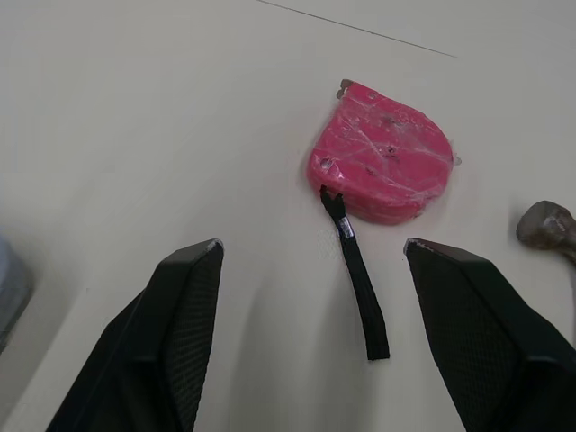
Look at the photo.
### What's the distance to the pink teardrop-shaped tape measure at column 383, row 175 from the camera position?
About 145 mm.

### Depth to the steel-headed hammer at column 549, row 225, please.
The depth is 146 mm.

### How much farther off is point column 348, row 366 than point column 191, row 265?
My estimate is 46 mm.

